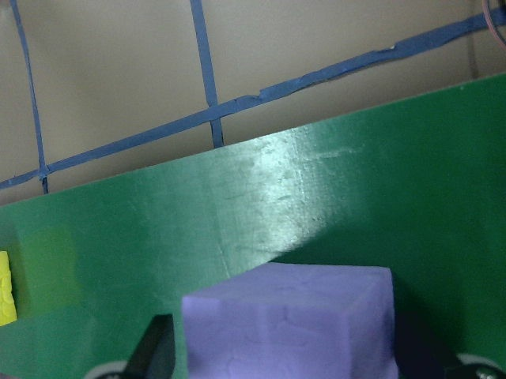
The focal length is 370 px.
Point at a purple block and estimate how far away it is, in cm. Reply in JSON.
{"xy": [280, 320], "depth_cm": 11.7}
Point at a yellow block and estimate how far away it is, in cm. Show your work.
Location: (8, 308)
Opposite edges: (8, 258), (8, 323)
Size in pixels = 323 − 258 = 65 px
Real size ≈ 5.5 cm
Depth = focal length × real size ÷ size in pixels = 370 × 5.5 ÷ 65 = 31.3 cm
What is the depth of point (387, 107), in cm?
14.6
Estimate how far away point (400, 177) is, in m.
0.146
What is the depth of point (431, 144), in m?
0.139
